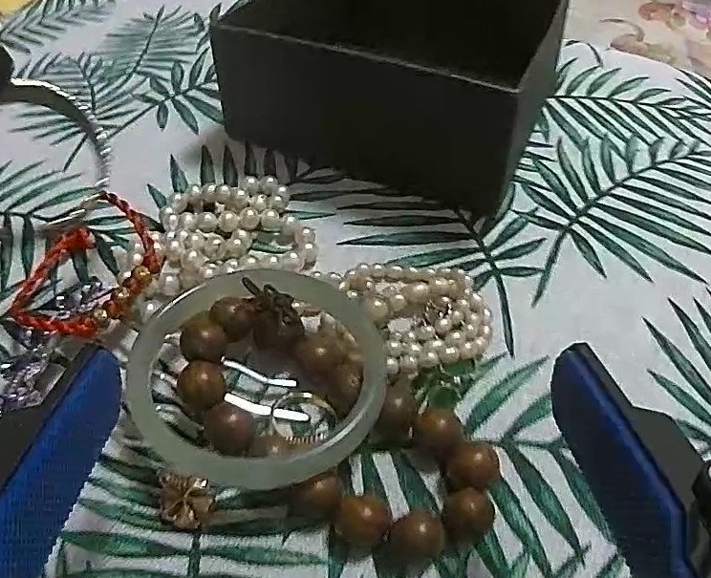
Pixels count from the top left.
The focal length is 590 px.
how far behind the point at [668, 398], depth-wise, is the point at [129, 50] (cm)?
Answer: Close to 15.5 centimetres.
how far behind the point at [576, 507], depth-wise, is the point at [422, 173] (cm)?
Answer: Close to 7.2 centimetres.
how far behind the point at [249, 552], depth-wise, is the point at [438, 368] (cm)?
Answer: Close to 3.0 centimetres.
I'm checking: the point at [380, 573] further than 7 centimetres from the camera? Return a boolean.
Answer: true
Taking depth into account, what's the distance between the point at [668, 398] and the point at [576, 507] (cm)?
Answer: About 5.0 centimetres apart.
What's the distance between the point at [438, 368] and the point at [380, 573] (cm)?
Answer: Estimated: 6.2 centimetres.
